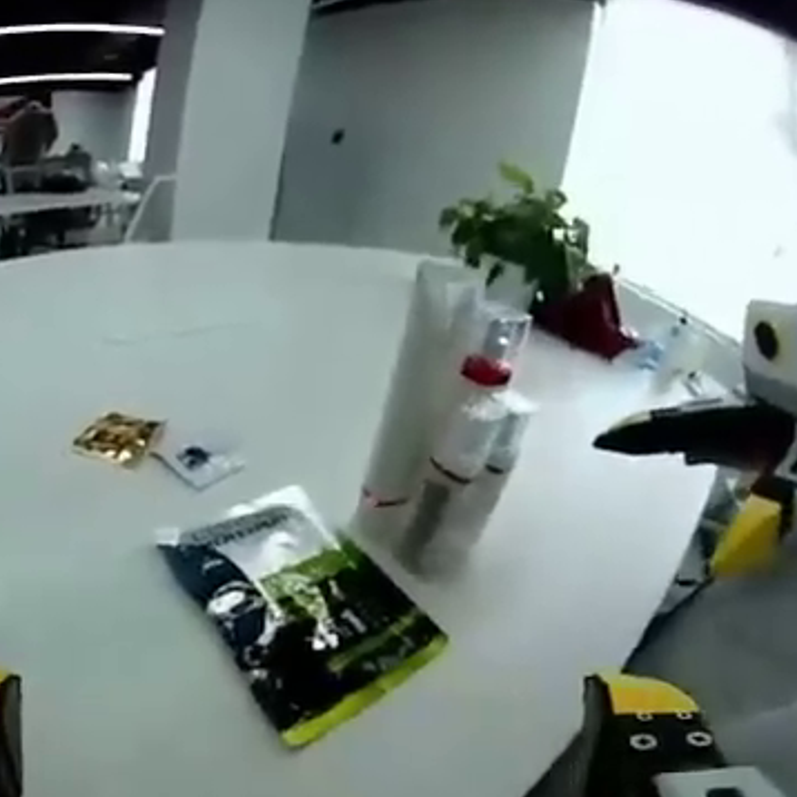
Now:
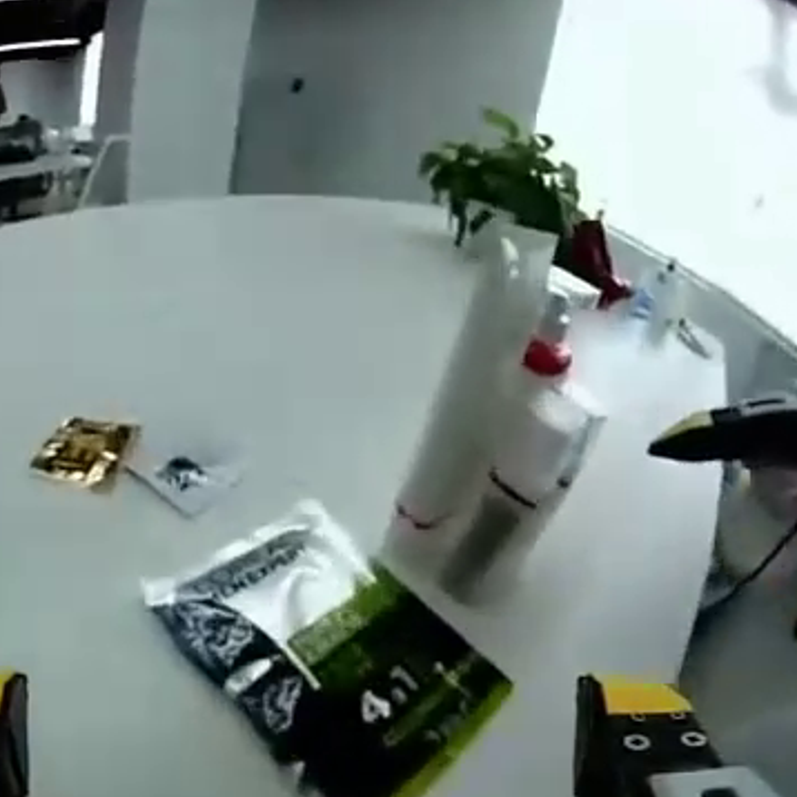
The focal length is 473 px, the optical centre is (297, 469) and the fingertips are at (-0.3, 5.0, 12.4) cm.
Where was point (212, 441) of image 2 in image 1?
[224, 437]
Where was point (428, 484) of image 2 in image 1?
[384, 468]
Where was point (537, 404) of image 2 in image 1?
[467, 403]
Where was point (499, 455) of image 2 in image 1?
[436, 443]
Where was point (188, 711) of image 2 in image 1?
[175, 623]
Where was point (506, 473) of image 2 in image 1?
[440, 456]
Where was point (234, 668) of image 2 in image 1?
[217, 595]
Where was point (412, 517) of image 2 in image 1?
[374, 497]
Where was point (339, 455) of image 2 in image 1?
[325, 454]
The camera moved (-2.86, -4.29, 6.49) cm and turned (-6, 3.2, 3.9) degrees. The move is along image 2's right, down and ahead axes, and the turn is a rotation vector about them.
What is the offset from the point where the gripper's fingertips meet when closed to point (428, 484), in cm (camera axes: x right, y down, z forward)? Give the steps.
Match in image 1: (384, 468)
Lens distortion: small
Corrected for the turn = (384, 468) rotated by (6, -3.2, -3.9) degrees = (355, 413)
Shift in x = 355 - 428 = -73 px
Pixels from centre = 355 - 297 = 58 px
Depth = (focal length · move right - pixels from centre · move ahead) / shift = (473 · (-2.86) - 58 · 6.49) / (-73) = (-1352.78 - 376.42) / (-73) = -1729.2 / (-73) = 23.7 cm
Right of the camera ≈ 6.8 cm
Down from the camera ≈ 0.7 cm
Offset = (right, down, depth) - fingertips = (6.8, 0.7, 23.7) - (-0.3, 5.0, 12.4) = (7.1, -4.3, 11.3) cm
Between the fingers? no
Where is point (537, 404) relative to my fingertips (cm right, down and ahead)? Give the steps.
Match in image 1: (467, 403)
Lens distortion: too large to triangulate
Depth by eye ≈ 19.0 cm
Right of the camera ≈ 10.7 cm
Down from the camera ≈ -2.9 cm
Offset = (right, down, depth) - fingertips = (10.7, -2.9, 19.0) - (-0.3, 5.0, 12.4) = (11.0, -7.9, 6.6) cm
Between the fingers? no
